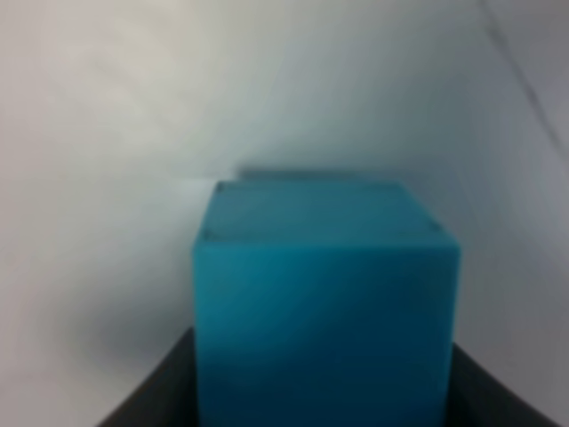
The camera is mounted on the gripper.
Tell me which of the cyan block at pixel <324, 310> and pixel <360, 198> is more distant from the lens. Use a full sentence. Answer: Seen from the camera, of the cyan block at pixel <324, 310> and pixel <360, 198> the further one is pixel <360, 198>.
